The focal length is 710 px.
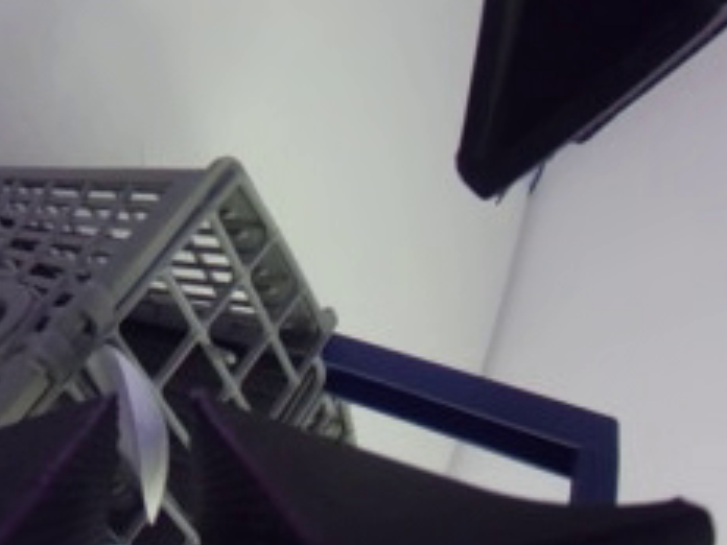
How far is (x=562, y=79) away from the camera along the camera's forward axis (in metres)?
0.136

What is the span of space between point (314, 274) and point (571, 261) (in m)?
0.512

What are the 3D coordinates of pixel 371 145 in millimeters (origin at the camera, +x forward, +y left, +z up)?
(491, -7, 87)

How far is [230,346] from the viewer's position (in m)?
0.169

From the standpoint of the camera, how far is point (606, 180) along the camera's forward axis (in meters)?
0.903

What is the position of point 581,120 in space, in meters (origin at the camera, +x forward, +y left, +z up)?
(0.137, -0.045, 0.029)

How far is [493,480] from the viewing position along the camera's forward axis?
2.430ft

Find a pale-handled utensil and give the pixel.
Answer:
(145, 443)

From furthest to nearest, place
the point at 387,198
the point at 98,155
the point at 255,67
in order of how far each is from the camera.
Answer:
the point at 387,198
the point at 255,67
the point at 98,155

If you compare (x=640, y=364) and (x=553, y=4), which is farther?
(x=640, y=364)

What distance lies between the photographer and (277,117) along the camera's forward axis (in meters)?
0.382

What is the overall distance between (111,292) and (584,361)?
730 mm

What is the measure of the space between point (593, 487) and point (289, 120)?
293mm

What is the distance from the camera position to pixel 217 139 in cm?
33.7

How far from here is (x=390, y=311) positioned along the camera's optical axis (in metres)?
0.553

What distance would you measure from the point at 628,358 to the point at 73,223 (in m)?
0.725

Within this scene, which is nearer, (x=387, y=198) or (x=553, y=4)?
(x=553, y=4)

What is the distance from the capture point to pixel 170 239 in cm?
14.1
